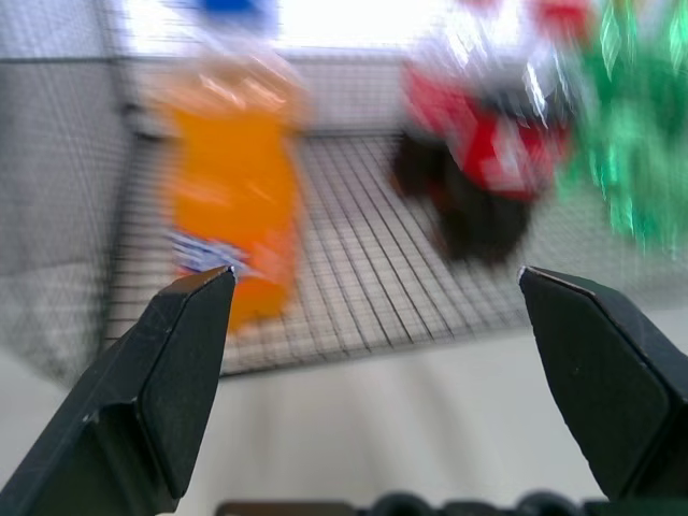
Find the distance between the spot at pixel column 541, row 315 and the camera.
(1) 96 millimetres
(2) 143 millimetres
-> (1) 96 millimetres
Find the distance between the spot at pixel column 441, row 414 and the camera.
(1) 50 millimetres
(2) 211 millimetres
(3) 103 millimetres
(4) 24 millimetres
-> (2) 211 millimetres
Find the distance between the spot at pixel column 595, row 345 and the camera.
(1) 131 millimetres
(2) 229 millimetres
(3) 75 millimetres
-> (3) 75 millimetres
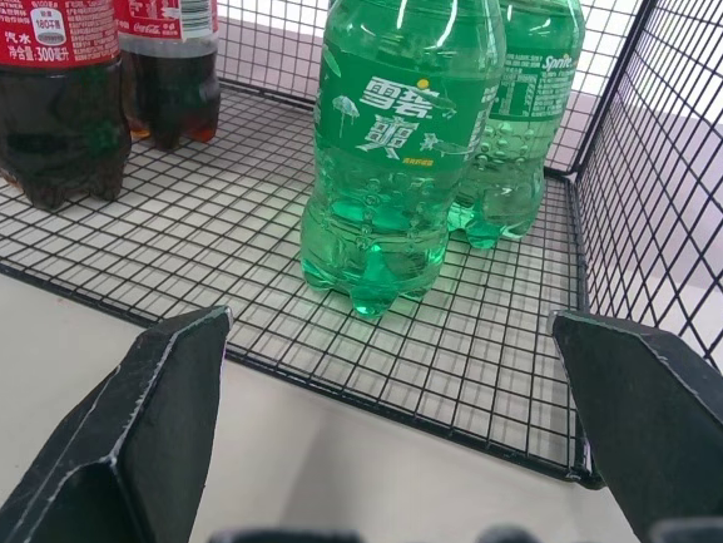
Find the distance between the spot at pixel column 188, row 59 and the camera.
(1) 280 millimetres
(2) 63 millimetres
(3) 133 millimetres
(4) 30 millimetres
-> (1) 280 millimetres
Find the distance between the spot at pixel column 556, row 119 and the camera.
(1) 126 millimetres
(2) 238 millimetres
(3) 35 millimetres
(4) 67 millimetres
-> (2) 238 millimetres
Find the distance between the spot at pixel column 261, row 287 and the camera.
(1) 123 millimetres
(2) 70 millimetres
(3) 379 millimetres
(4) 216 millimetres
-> (4) 216 millimetres
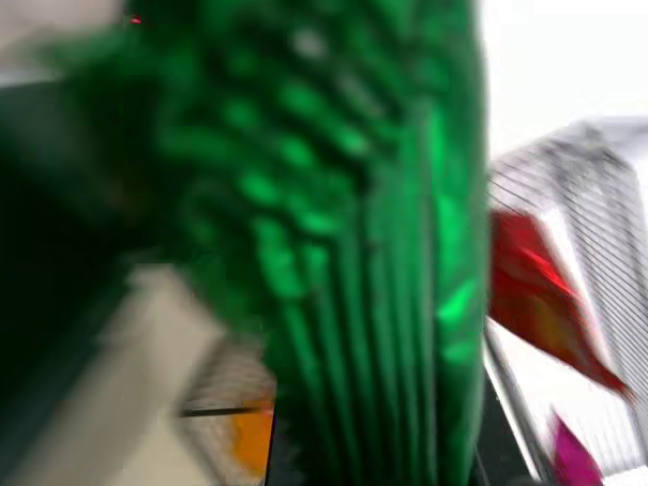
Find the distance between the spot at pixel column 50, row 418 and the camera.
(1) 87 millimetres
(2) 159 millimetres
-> (2) 159 millimetres
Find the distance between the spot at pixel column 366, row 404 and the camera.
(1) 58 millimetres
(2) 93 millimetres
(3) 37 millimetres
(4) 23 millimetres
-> (1) 58 millimetres
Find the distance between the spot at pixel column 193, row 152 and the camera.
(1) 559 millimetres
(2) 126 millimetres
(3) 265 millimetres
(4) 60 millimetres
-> (4) 60 millimetres
